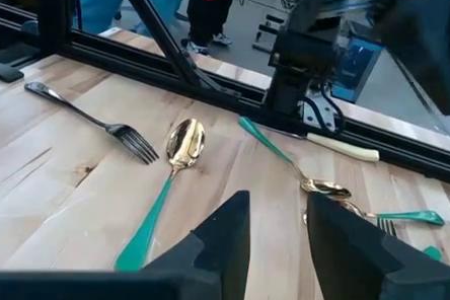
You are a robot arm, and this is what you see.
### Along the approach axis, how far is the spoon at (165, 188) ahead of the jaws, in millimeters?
206 millimeters or so.

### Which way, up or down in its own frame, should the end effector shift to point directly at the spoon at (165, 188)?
Shift down.

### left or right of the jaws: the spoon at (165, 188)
Hmm, left.

